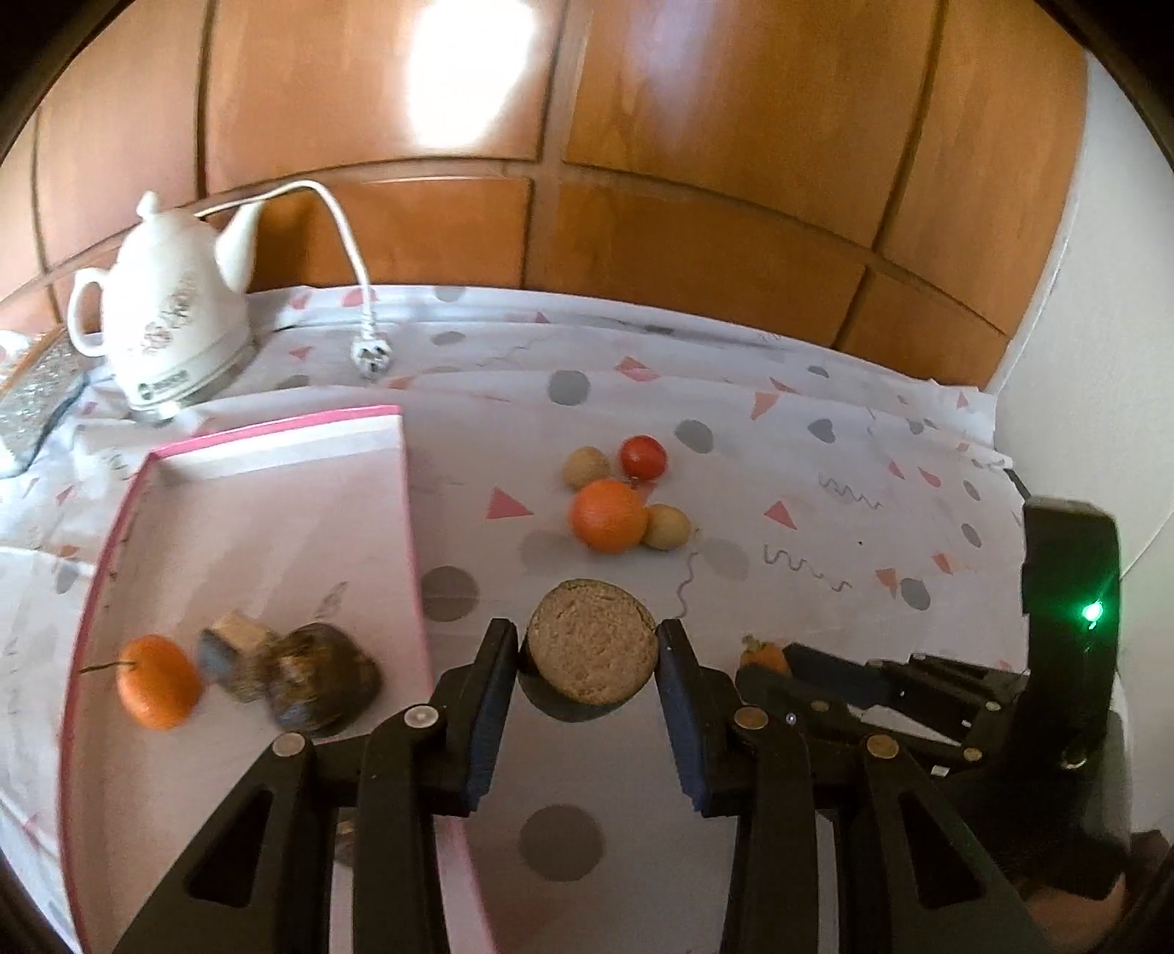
- Which is the more distant of the round orange at (x=609, y=518) and the tan round fruit at (x=588, y=465)?
- Between the round orange at (x=609, y=518) and the tan round fruit at (x=588, y=465), the greater distance from the camera belongs to the tan round fruit.
- How wide does the round orange at (x=609, y=518) measure?
- The width across the round orange at (x=609, y=518) works out to 0.036 meters.
- Looking at the red tomato, how wide is it?
- To grasp the red tomato, the gripper must open about 0.029 meters.
- Estimate the real-world distance between the round orange at (x=609, y=518) and the tan round fruit at (x=588, y=465).
- Taking depth into account, the round orange at (x=609, y=518) and the tan round fruit at (x=588, y=465) are 0.049 meters apart.
- distance the shallow pink-rimmed box at (x=283, y=521) and the red tomato at (x=642, y=455)
- In the real scene, the shallow pink-rimmed box at (x=283, y=521) and the red tomato at (x=642, y=455) are separated by 0.212 meters, point to point.
